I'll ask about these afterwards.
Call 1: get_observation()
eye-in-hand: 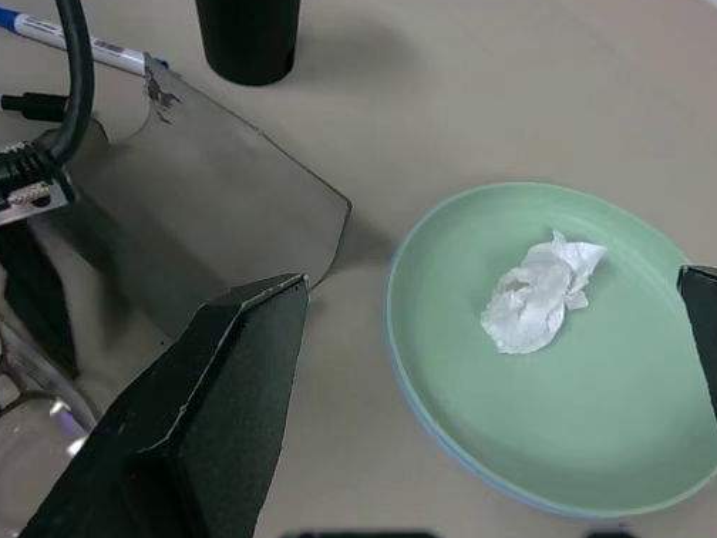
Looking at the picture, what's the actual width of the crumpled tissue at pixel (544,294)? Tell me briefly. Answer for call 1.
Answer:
The real-world width of the crumpled tissue at pixel (544,294) is close to 3.6 centimetres.
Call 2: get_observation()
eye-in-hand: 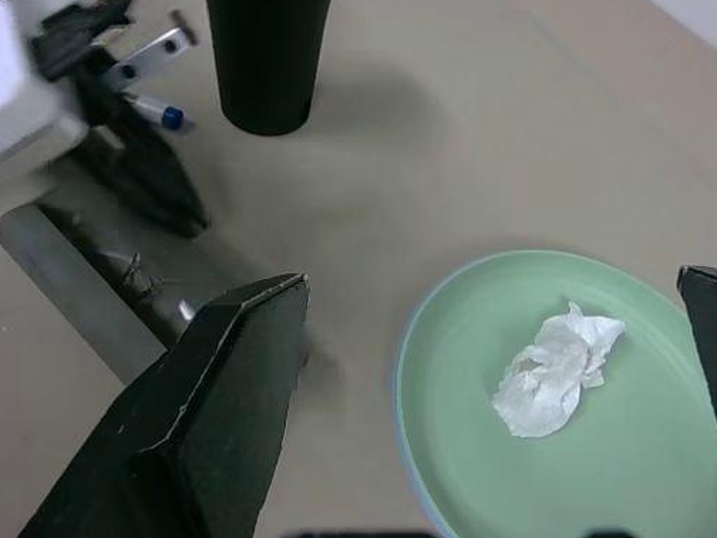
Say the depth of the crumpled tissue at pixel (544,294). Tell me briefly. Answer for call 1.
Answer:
The depth of the crumpled tissue at pixel (544,294) is 30.6 centimetres.
